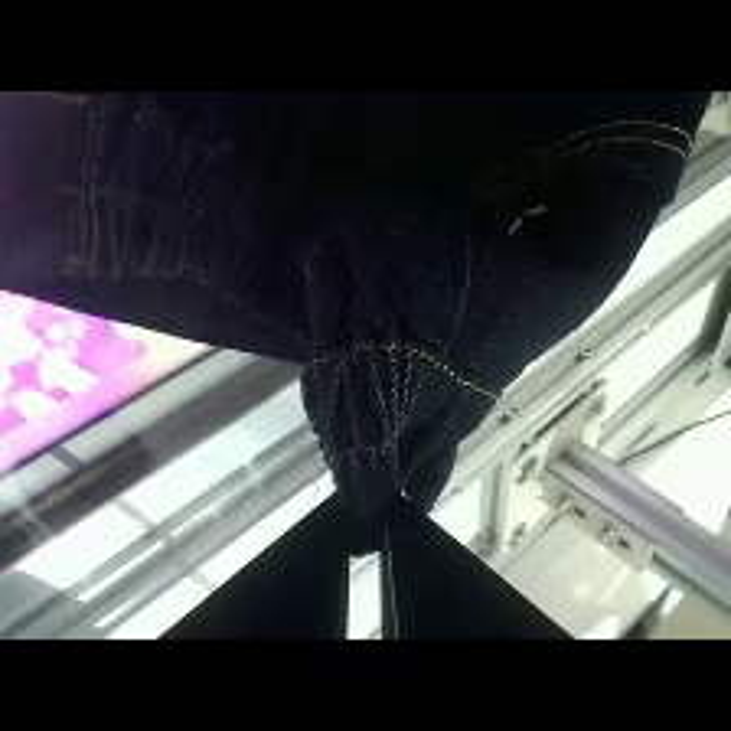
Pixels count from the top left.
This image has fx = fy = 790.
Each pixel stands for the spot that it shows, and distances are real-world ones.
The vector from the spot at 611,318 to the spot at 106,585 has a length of 13 in.
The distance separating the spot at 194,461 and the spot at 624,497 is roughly 12 in.
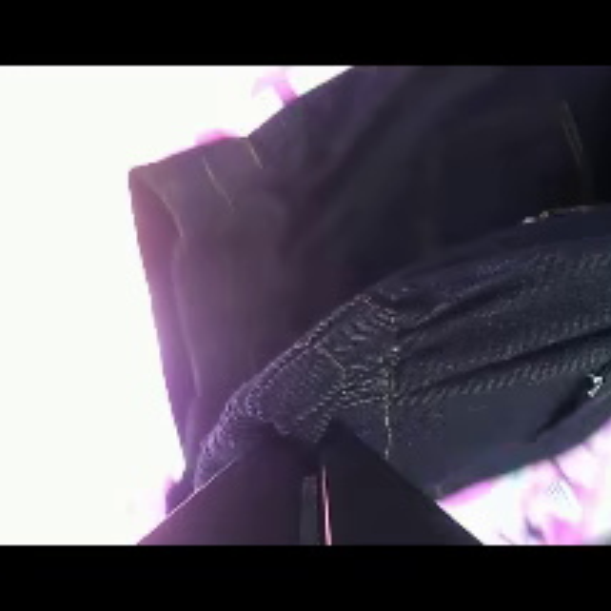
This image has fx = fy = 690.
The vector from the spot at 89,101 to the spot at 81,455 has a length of 5 in.
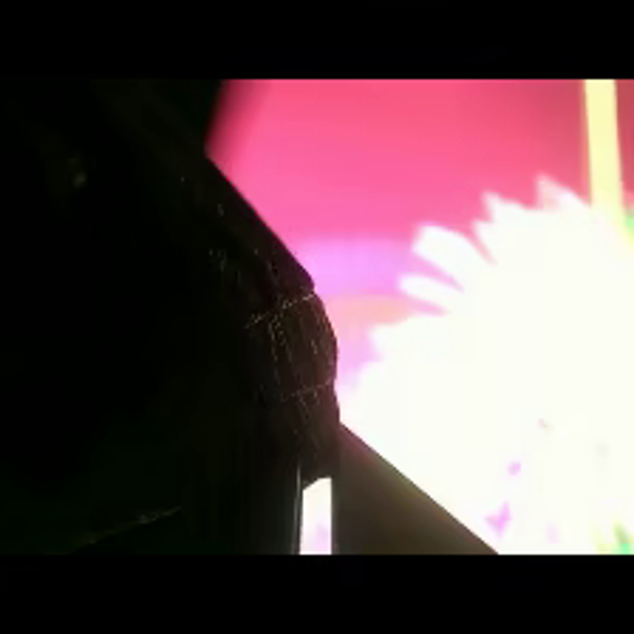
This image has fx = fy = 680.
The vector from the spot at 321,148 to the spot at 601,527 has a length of 13 in.
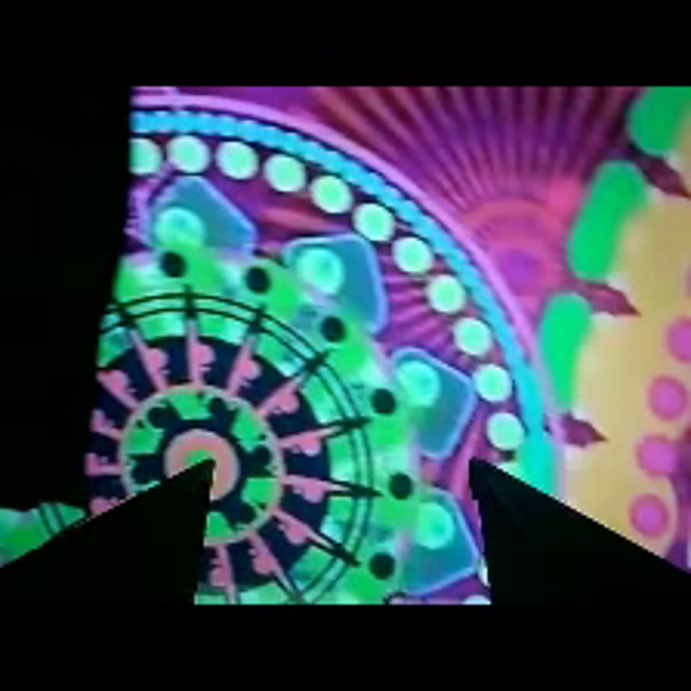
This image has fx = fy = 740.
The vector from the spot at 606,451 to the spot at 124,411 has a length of 8 in.
